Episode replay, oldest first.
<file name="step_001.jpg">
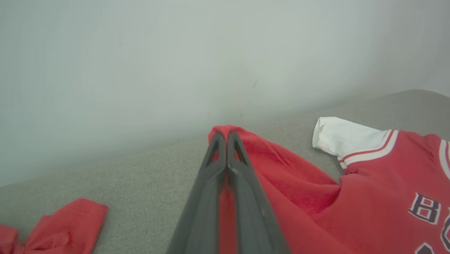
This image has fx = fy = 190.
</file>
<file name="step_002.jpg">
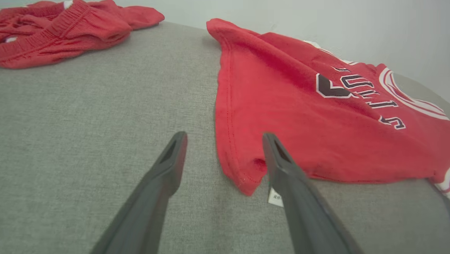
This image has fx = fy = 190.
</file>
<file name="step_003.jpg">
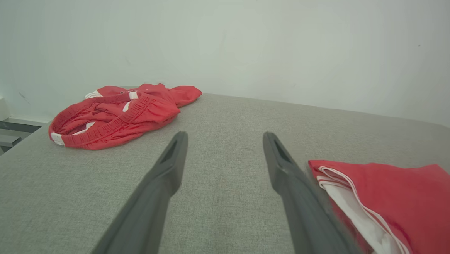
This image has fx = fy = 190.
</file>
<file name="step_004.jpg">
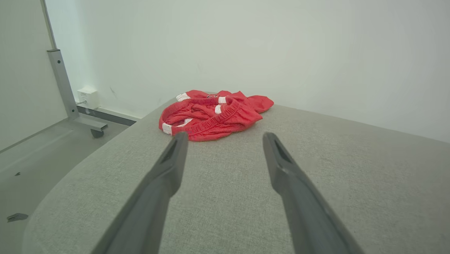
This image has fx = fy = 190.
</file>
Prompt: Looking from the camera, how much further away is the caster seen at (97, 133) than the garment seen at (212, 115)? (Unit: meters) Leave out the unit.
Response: 0.490

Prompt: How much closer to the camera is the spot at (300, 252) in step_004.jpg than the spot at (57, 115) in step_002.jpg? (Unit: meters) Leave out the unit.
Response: 0.097

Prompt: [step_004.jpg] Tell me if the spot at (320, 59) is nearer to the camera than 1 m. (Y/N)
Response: Y

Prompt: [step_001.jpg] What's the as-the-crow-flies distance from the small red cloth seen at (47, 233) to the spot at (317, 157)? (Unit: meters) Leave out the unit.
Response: 0.361

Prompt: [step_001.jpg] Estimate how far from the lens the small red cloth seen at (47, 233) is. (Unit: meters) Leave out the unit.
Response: 0.170

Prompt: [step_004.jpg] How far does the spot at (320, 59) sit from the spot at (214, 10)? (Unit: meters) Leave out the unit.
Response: 0.399

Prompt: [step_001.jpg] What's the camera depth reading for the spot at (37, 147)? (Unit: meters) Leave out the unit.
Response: 0.362

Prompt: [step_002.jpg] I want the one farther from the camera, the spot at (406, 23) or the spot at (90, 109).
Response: spot at (406, 23)

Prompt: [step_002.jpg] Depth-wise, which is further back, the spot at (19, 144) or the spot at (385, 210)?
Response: spot at (385, 210)

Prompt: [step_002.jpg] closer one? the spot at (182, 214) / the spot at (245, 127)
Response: spot at (182, 214)

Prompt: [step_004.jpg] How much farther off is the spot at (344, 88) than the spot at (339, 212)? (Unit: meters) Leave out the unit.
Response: 0.413

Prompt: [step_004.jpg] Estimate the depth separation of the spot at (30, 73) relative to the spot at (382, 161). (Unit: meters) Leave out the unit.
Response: 0.314

